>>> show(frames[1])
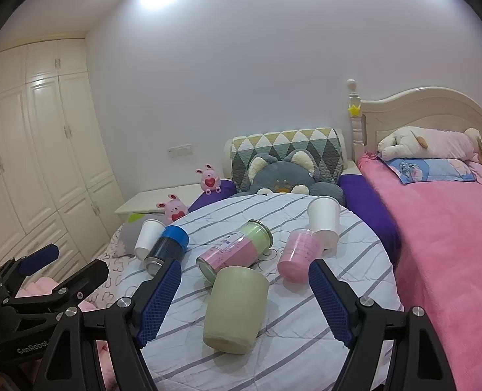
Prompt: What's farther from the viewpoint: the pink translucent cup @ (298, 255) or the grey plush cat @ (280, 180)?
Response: The grey plush cat

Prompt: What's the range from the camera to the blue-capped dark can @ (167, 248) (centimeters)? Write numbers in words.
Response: Thirty-seven centimetres

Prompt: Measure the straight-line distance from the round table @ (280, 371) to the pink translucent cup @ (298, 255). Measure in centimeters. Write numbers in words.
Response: Seventeen centimetres

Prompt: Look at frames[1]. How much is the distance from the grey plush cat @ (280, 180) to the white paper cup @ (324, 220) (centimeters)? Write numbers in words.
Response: Seventy centimetres

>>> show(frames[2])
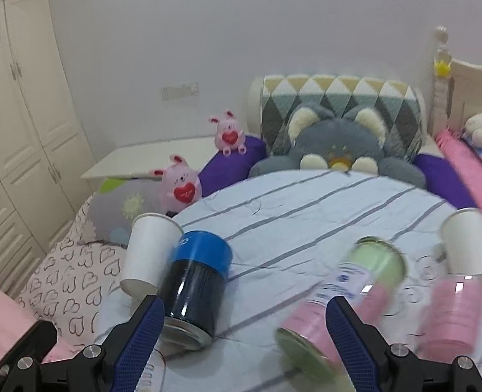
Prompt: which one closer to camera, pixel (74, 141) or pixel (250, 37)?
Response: Pixel (250, 37)

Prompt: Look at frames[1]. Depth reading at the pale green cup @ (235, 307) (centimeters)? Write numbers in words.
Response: Twenty-one centimetres

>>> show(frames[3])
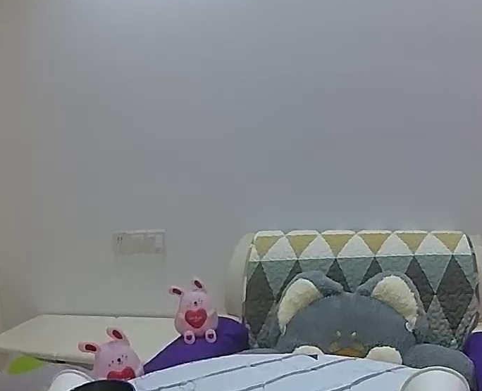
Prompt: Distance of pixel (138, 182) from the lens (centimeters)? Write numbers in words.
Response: One hundred sixty-two centimetres

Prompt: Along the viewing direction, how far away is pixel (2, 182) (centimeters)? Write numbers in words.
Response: One hundred ninety-one centimetres

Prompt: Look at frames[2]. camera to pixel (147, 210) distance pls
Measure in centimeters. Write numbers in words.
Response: One hundred one centimetres

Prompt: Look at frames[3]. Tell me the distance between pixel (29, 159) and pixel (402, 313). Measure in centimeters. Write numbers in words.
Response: One hundred sixty-seven centimetres

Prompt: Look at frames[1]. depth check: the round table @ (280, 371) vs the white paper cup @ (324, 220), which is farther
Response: The white paper cup

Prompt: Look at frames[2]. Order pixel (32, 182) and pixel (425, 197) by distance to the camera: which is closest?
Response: Pixel (425, 197)

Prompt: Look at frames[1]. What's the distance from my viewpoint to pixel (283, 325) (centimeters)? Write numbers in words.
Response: Twenty-three centimetres

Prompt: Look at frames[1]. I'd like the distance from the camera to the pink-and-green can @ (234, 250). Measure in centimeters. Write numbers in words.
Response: Thirty-two centimetres

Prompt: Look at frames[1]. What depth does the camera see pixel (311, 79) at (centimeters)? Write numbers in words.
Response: One hundred five centimetres

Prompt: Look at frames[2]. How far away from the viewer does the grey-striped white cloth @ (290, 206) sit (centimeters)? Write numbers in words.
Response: Thirty-nine centimetres

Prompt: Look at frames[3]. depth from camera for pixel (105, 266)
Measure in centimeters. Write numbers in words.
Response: One hundred seventy-one centimetres

